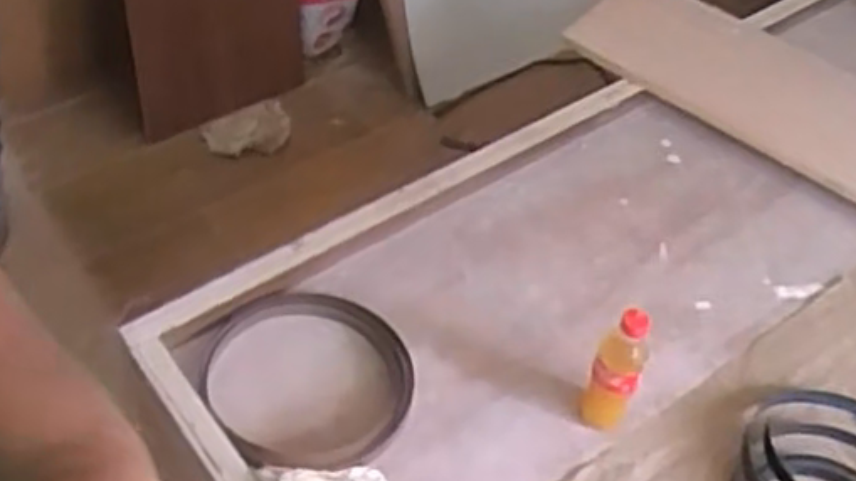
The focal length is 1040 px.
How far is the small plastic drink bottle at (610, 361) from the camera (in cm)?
117.1
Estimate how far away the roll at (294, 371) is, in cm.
124.3
